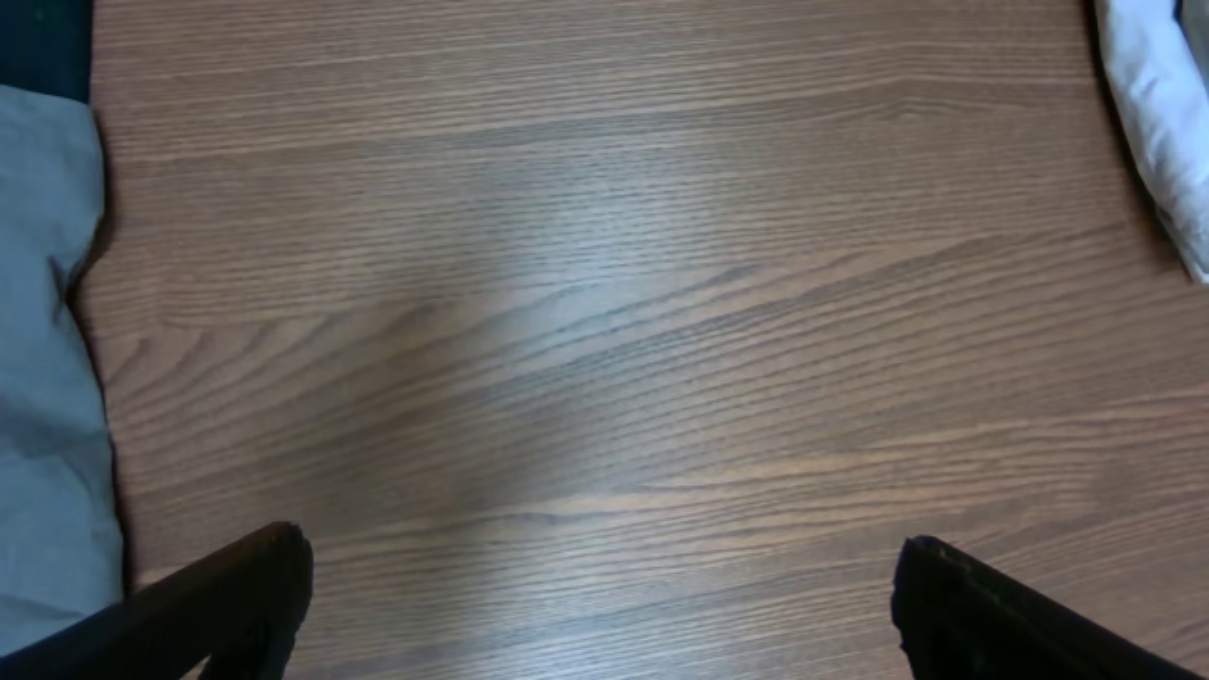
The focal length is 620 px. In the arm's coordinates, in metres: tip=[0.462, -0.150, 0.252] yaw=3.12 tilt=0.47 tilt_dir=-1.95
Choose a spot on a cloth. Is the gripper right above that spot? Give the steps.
Cloth: at (61, 537)
Going straight down, the gripper lands at: (527, 392)
Offset right in the image ≈ -0.222 m
Offset up in the image ≈ -0.065 m
Image right, in the arm's axes = (cos(yaw), sin(yaw)) = (cos(3.12), sin(3.12)) = (-1.000, 0.022)
Image up, in the arm's axes = (-sin(yaw), cos(yaw)) = (-0.022, -1.000)
Move = offset right · image right + offset up · image up = -0.222 · (-1.000, 0.022) + (-0.065) · (-0.022, -1.000) = (0.223, 0.060) m
Target = tip + move = (0.462, -0.150) + (0.223, 0.060) = (0.685, -0.090) m
Distance to move = √(0.223² + 0.060²) = 0.231 m
Lined up (within 0.02 m)? 0.231 ≥ 0.02, so no
